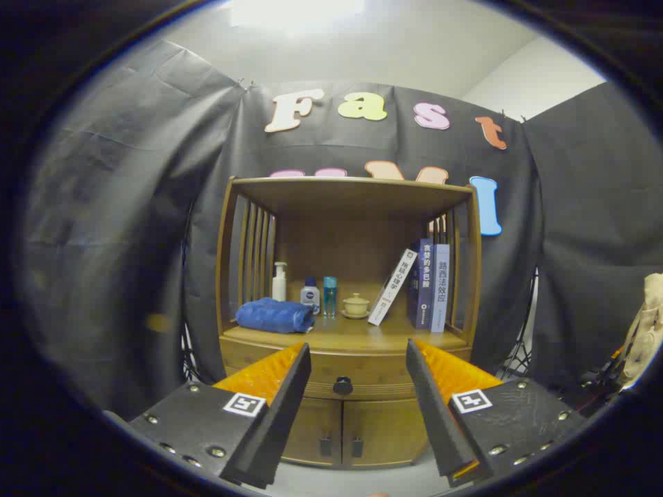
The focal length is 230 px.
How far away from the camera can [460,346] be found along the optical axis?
1.222 ft

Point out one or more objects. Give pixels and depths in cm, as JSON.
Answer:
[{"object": "drawer", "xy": [341, 369], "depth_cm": 37.6}]

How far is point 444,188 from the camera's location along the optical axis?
0.432 meters

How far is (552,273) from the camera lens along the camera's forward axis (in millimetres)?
684

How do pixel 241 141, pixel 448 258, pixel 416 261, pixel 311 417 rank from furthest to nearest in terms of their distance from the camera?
pixel 241 141
pixel 416 261
pixel 448 258
pixel 311 417

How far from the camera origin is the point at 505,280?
78.5 cm

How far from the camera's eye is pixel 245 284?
1.836 ft

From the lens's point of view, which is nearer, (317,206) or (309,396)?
(309,396)

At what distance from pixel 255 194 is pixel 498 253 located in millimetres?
965

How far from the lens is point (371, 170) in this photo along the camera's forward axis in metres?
0.859

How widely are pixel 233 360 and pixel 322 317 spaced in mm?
331

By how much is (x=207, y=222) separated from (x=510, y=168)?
143.3cm

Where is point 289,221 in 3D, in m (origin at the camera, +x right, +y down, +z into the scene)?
(-0.153, -0.112, 0.794)

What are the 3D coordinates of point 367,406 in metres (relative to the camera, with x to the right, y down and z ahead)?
(0.061, 0.374, 0.355)

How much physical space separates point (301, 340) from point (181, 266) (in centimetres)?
61.5

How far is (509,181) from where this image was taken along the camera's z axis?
820 mm

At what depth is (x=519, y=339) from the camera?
801 mm

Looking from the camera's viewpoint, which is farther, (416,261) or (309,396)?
(416,261)
